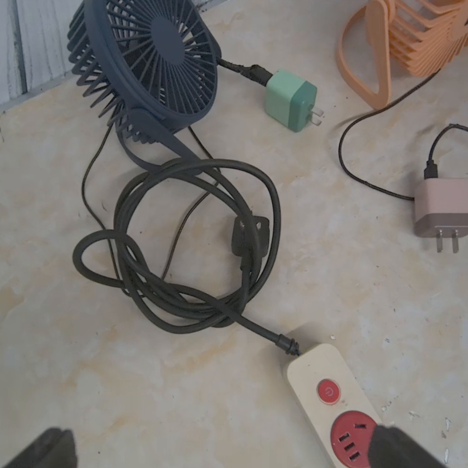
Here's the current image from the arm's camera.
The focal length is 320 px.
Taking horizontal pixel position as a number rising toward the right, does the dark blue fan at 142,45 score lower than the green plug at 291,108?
yes
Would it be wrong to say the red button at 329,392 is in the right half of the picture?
no
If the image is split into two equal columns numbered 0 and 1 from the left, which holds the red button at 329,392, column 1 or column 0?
column 1
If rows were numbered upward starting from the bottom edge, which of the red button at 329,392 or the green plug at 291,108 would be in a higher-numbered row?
the green plug
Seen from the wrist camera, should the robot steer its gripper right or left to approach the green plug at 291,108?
right
